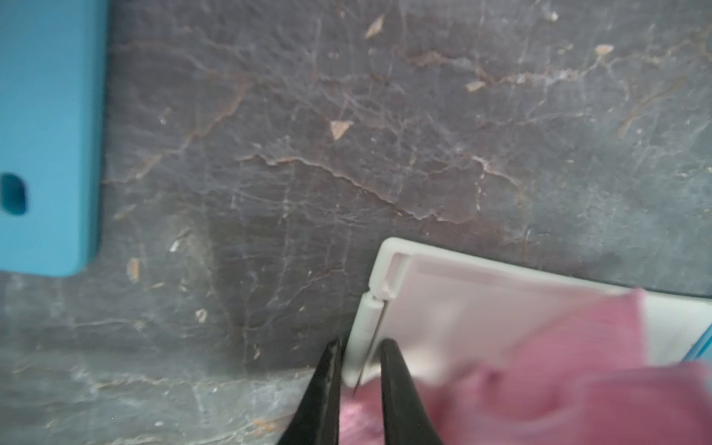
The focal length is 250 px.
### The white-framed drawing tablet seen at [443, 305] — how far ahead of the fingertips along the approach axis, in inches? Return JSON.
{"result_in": 0.4}

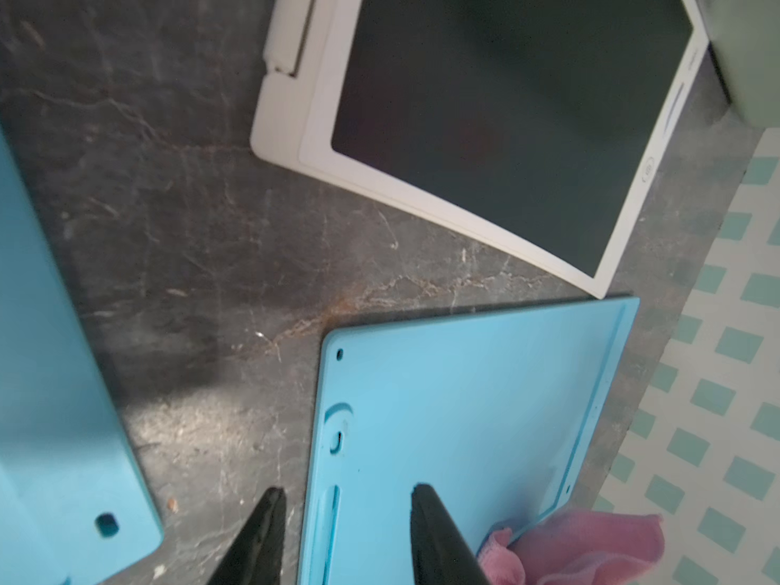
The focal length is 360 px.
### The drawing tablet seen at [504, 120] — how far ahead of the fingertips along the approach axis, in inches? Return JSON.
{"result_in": 3.7}

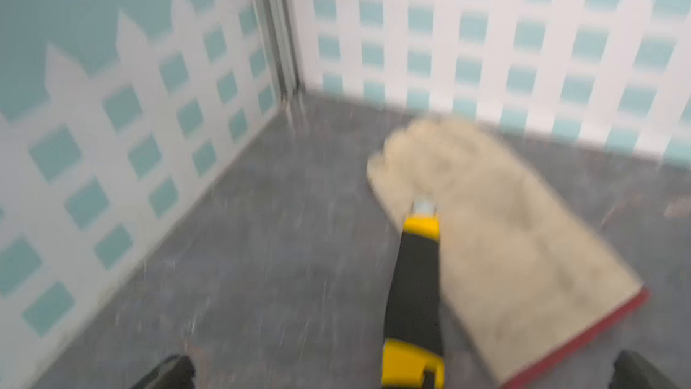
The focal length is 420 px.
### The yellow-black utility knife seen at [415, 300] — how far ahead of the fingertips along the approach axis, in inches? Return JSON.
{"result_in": 5.7}

